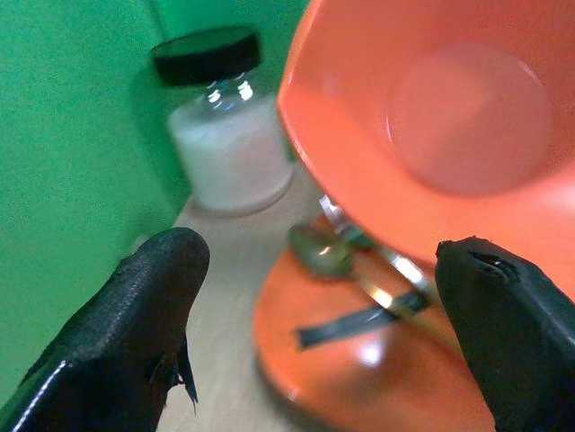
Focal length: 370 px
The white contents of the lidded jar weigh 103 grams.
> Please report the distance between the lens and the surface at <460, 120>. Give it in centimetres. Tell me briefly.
The distance between the lens and the surface at <460, 120> is 19.8 cm.
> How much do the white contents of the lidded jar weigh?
103 grams
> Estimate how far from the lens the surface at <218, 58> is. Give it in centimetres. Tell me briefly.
The distance from the camera to the surface at <218, 58> is 28.2 cm.
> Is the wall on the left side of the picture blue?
No, the wall is green.
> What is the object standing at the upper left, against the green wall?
It is a clear jar with a black lid and something white inside.
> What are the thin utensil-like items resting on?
A rounded orange object
